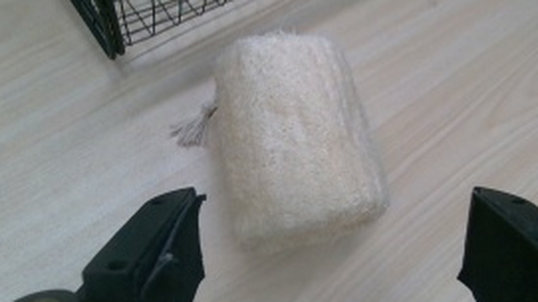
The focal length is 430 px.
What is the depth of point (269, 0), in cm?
23.4
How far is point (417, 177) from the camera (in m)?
0.232
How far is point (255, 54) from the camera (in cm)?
16.2
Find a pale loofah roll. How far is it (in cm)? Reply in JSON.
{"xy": [308, 187], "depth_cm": 14.8}
